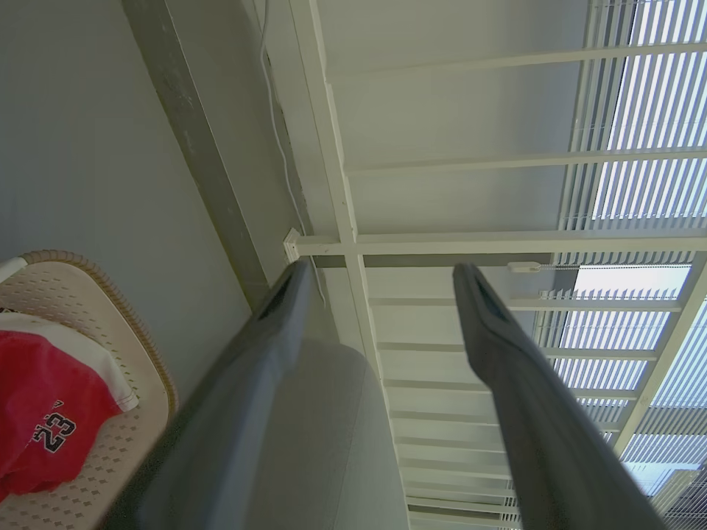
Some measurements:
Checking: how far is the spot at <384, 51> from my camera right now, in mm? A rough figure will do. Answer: 828 mm
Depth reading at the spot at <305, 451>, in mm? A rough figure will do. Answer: 573 mm
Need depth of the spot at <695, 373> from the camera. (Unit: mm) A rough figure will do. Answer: 1186 mm
